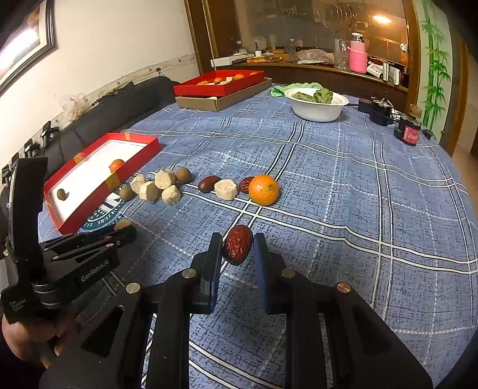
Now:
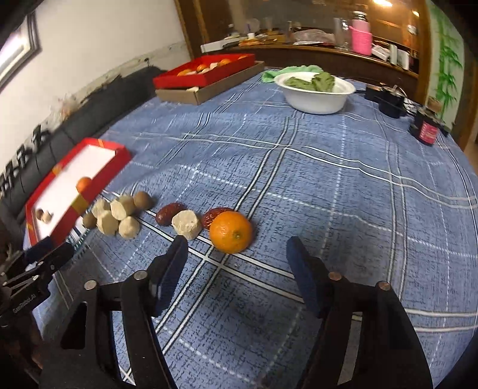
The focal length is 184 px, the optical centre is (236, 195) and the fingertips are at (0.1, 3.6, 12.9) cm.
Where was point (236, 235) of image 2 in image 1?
[270, 188]
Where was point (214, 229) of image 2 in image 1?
[253, 185]
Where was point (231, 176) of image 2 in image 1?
[256, 160]
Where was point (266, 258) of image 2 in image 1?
[289, 209]
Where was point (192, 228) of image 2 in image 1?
[232, 189]
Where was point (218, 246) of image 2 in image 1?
[256, 197]
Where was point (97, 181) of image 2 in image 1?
[131, 164]
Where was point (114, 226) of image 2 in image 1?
[155, 195]
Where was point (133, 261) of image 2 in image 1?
[177, 219]
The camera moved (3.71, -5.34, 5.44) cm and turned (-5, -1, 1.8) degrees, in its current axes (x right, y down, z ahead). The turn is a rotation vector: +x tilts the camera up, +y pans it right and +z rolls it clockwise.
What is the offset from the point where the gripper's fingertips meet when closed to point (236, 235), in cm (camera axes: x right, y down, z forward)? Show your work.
Match in image 1: (270, 188)
Lens distortion: small
Without the rotation = (270, 188) rotated by (5, 1, -1.8) degrees = (273, 171)
Shift in y = 171 - 235 = -64 px
Pixels from centre = 171 - 195 = -24 px
Depth = (focal length * move down - pixels from centre * move ahead) / shift = (184 * (-5.34) - (-24) * 5.44) / (-64) = (-982.56 - (-130.56)) / (-64) = -852 / (-64) = 13.3 cm
Right of the camera = (x - centre x) * depth / focal length = (236 - 236) * 13.3 / 184 = 0.0 cm
Down from the camera = (y - centre y) * depth / focal length = (235 - 195) * 13.3 / 184 = 2.9 cm
From the fingertips = (right, down, depth) - fingertips = (0.0, 2.9, 13.3) - (0.1, 3.6, 12.9) = (-0.1, -0.7, 0.4) cm
Between the fingers? maybe
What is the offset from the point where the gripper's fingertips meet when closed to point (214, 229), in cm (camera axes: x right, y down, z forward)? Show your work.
Match in image 1: (253, 185)
Lens distortion: small
Without the rotation = (253, 185) rotated by (5, 1, -1.8) degrees = (256, 168)
Shift in y = 168 - 229 = -61 px
Pixels from centre = 168 - 195 = -27 px
Depth = (focal length * move down - pixels from centre * move ahead) / shift = (184 * (-5.34) - (-27) * 5.44) / (-61) = (-982.56 - (-146.88)) / (-61) = -835.68 / (-61) = 13.7 cm
Right of the camera = (x - centre x) * depth / focal length = (214 - 236) * 13.7 / 184 = -1.6 cm
Down from the camera = (y - centre y) * depth / focal length = (229 - 195) * 13.7 / 184 = 2.5 cm
From the fingertips = (right, down, depth) - fingertips = (-1.6, 2.5, 13.7) - (0.1, 3.6, 12.9) = (-1.7, -1.1, 0.8) cm
Between the fingers? maybe
